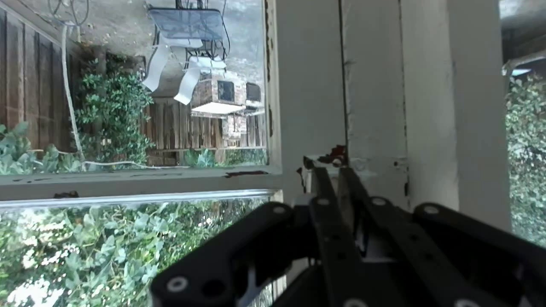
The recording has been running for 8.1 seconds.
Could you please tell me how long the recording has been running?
8.1 seconds.

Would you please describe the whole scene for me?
A black gripper is positioned in front of a white-painted window frame whose paint is chipped in places. Through the glass, there are green leafy plants, a wooden fence and some hanging items with wires.

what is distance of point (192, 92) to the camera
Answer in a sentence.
The distance from the camera to point (192, 92) comes out to 4.912 meters.

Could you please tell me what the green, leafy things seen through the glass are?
They are plants.

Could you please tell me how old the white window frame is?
I'm sorry, but I can't tell the age of the window frame from this photo.

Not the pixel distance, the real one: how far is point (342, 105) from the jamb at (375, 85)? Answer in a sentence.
The estimated distance from the jamb at (375, 85) to point (342, 105) is 0.029 meters.

